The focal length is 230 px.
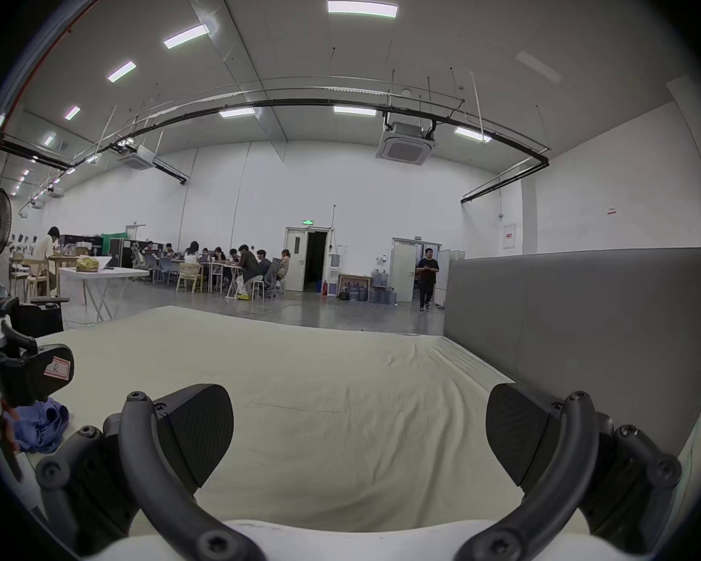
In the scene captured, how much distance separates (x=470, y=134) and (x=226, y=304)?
25.697ft

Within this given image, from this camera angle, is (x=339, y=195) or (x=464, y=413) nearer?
(x=464, y=413)

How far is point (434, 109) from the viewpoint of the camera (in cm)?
446.7

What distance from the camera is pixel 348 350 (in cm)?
102.8

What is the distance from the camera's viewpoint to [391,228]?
750.2 cm

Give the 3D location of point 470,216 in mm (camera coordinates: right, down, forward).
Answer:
(4535, -2419, 7598)

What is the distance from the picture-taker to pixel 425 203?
24.602 ft

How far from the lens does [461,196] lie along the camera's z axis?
7.536 meters

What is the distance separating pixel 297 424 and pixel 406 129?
4445 millimetres

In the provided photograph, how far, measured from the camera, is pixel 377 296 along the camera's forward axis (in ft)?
22.004

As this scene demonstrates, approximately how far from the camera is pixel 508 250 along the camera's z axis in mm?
7084

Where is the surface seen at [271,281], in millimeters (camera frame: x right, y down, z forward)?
(-1968, 15, 5495)

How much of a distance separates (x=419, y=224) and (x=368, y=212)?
1824 mm

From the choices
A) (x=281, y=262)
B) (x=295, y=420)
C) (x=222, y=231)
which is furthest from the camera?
(x=222, y=231)

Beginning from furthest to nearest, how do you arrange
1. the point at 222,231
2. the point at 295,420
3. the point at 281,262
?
the point at 222,231, the point at 281,262, the point at 295,420

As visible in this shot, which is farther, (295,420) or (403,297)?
(403,297)

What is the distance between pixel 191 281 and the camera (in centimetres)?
500.3

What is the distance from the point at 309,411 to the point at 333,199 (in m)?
7.494

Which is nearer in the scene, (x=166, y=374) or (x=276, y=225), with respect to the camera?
(x=166, y=374)

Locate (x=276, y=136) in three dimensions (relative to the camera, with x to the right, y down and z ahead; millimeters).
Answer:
(-2374, -4542, 6067)

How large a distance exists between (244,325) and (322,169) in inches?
287.50

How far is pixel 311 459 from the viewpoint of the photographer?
352 mm

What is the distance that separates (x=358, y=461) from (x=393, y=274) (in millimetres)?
7410
